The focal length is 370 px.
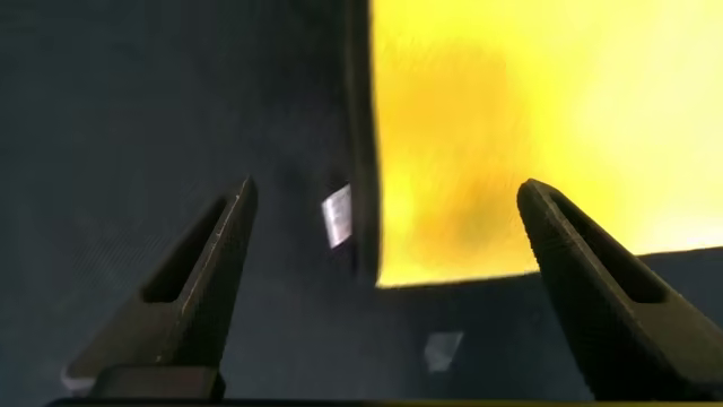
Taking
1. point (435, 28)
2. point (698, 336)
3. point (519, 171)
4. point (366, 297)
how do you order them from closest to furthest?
point (698, 336)
point (435, 28)
point (519, 171)
point (366, 297)

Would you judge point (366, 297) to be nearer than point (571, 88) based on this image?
No

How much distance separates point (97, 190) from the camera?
16.2 centimetres

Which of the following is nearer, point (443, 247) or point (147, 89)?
point (147, 89)

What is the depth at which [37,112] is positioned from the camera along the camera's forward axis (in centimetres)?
15.0

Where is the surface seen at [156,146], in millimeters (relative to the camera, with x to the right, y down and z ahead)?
(-86, -24, 157)

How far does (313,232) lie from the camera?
0.570ft

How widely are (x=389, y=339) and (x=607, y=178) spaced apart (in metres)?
0.133

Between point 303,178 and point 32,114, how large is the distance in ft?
0.376

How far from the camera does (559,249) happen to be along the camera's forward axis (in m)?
0.097

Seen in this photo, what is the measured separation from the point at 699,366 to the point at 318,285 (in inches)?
5.72

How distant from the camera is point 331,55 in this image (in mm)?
147

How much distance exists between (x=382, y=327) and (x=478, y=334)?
0.177ft

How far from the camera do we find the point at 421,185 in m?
0.163

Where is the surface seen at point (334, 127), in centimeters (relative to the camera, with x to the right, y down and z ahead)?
(-0.8, -3.2, 15.8)

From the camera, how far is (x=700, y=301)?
0.659 ft

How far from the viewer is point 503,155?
15.9 centimetres

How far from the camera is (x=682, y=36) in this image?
146 millimetres

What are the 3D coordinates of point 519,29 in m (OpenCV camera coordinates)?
(0.065, -0.068, 0.142)

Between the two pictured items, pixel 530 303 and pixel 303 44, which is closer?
pixel 303 44

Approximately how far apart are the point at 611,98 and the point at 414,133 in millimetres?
85

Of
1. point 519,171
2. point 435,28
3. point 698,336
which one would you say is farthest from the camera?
point 519,171

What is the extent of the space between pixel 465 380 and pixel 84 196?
22.0cm
